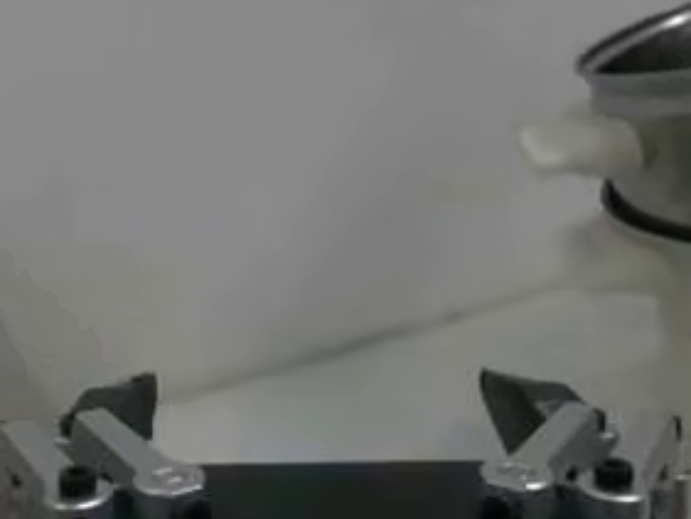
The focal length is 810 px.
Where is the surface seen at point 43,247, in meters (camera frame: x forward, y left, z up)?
(0.723, 0.278, 0.011)

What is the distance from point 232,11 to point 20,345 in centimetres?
37.3

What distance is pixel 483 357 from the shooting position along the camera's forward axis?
66.2cm

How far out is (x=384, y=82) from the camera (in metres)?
0.683

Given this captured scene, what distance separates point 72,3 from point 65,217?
0.190 m

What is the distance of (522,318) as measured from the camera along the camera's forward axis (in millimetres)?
709

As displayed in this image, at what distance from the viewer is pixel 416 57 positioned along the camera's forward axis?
0.676 meters

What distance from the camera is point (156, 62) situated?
672 mm

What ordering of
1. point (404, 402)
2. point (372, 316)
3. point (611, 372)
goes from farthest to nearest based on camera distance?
point (372, 316), point (404, 402), point (611, 372)

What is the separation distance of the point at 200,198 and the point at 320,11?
0.193 m

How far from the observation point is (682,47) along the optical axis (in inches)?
18.84

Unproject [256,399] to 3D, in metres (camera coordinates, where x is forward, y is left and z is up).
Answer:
(0.717, 0.079, -0.122)

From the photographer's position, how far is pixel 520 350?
2.142ft

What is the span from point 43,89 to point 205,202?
17.2 centimetres

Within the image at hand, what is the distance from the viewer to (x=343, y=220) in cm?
72.2

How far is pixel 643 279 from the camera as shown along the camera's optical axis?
37.1 centimetres

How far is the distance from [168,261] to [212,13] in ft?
0.738

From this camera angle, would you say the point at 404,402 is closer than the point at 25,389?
Yes

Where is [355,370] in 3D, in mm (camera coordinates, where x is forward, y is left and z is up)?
(716, -7, -95)

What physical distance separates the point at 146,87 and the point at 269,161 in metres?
0.124

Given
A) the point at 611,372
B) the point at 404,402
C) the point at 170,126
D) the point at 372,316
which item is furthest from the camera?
the point at 372,316

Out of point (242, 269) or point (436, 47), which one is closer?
point (436, 47)
